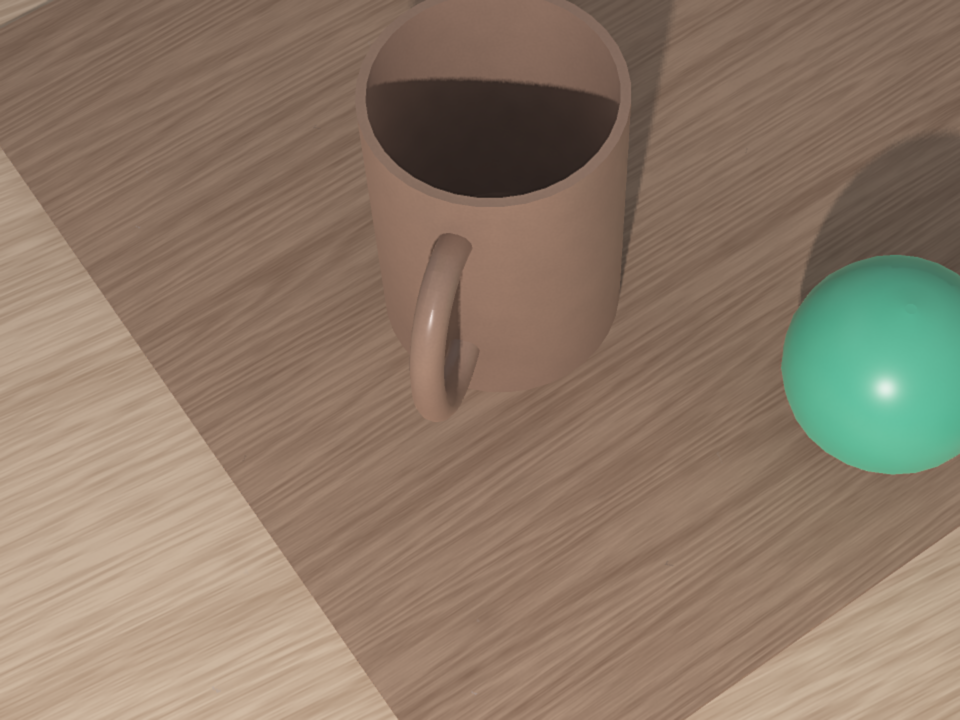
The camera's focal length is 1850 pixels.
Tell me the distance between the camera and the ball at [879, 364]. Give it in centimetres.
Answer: 53.3
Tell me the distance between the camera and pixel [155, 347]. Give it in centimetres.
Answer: 61.5
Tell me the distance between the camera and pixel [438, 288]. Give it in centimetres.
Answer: 51.4
